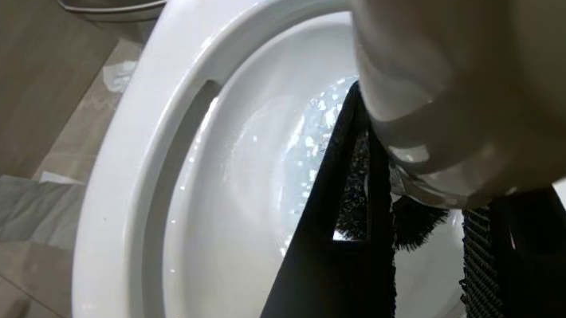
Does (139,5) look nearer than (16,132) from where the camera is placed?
Yes

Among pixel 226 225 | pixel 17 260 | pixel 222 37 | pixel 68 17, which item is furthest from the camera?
pixel 17 260

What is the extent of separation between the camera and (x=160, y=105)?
424 millimetres

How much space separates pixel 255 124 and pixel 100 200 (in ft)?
0.521

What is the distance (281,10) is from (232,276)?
0.835 feet

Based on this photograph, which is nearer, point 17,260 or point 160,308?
point 160,308

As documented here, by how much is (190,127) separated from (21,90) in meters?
0.453

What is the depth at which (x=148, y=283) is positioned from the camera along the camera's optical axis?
448mm

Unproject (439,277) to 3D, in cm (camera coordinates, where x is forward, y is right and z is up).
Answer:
(44.5, 13.8, -10.5)

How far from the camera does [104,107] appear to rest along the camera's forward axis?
909mm

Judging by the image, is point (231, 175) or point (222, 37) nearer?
point (222, 37)

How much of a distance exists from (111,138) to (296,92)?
180 mm

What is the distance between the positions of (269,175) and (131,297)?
0.178 meters

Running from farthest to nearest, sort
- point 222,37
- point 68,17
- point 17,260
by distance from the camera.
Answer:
point 17,260 → point 68,17 → point 222,37

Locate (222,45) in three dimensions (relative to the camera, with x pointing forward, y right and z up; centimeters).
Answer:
(42.3, -4.8, 9.3)

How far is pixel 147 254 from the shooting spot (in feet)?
1.469

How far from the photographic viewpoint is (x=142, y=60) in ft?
1.412

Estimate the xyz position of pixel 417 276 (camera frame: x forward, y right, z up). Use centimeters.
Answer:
(46.7, 12.3, -10.8)

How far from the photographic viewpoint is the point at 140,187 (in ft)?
1.398

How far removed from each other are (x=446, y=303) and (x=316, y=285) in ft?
1.243

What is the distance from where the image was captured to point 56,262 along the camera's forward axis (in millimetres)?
899

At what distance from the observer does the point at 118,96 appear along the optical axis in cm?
90.9

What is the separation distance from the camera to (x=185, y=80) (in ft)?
1.386
